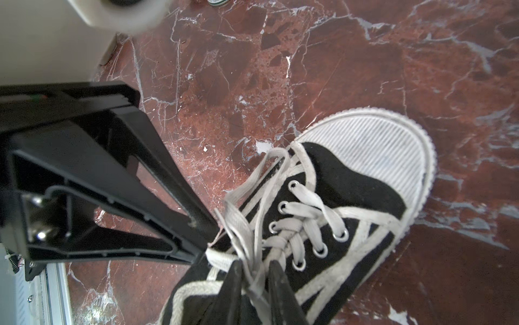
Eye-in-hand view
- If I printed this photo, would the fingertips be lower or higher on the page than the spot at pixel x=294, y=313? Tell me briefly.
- In the photo, the fingertips appear higher than the spot at pixel x=294, y=313.
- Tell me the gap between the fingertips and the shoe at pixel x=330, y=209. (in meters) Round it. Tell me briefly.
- The distance from the fingertips to the shoe at pixel x=330, y=209 is 0.06 m.
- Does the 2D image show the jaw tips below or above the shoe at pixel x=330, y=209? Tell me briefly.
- The jaw tips appear below the shoe at pixel x=330, y=209 in the 2D image.
